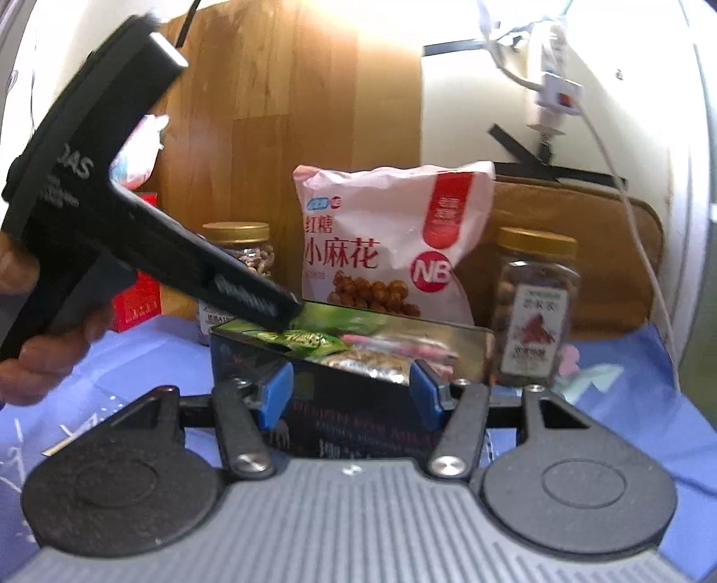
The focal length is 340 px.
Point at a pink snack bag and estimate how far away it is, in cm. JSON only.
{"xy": [386, 235], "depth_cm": 35.4}
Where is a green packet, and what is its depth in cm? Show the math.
Pixel: (304, 343)
Edges: (251, 337), (346, 349)
Size in the image = sqrt((346 - 251)^2 + (349 - 337)^2) = 96 px
Actual size: about 7.0 cm
Depth = focal length * actual size / size in the image = 340 * 7.0 / 96 = 24.8 cm
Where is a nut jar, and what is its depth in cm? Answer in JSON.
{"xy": [538, 282], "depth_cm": 29.7}
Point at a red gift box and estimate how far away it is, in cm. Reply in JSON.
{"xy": [138, 304], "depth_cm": 44.0}
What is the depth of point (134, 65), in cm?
6.7
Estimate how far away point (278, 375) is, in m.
0.107
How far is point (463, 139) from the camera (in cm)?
38.2
